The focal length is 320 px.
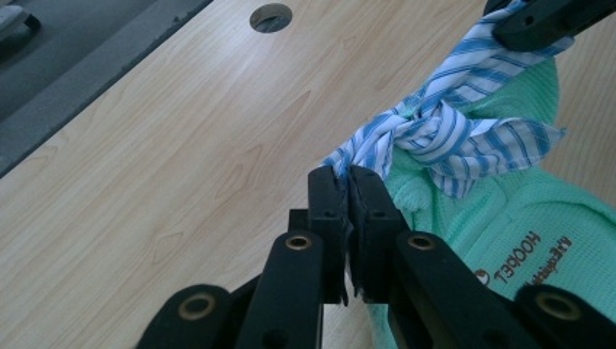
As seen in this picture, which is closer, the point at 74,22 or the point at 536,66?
the point at 536,66

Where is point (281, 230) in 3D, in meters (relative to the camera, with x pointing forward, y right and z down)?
(0.245, -0.021, 0.043)

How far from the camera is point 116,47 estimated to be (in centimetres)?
113.4

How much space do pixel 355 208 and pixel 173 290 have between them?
0.202 m

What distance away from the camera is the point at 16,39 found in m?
1.202

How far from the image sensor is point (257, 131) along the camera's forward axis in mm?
288

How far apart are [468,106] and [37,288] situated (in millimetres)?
323

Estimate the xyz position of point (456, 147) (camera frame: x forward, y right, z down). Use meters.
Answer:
(0.106, 0.050, -0.009)

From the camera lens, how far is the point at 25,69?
1.128 meters

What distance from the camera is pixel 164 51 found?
1.136 feet

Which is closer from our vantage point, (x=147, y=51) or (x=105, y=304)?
(x=105, y=304)

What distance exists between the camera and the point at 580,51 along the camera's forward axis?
0.287m

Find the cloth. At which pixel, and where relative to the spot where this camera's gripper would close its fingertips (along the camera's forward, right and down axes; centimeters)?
[438,131], offset (-1.3, 3.2, -2.1)

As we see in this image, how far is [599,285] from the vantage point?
0.643 feet

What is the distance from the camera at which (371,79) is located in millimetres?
300

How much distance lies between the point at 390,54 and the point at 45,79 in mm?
1291

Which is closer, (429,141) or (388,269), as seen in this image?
(388,269)

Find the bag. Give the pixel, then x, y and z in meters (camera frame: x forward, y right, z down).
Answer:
(510, 240), at (0.205, 0.133, 0.043)

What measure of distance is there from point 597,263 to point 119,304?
0.328m
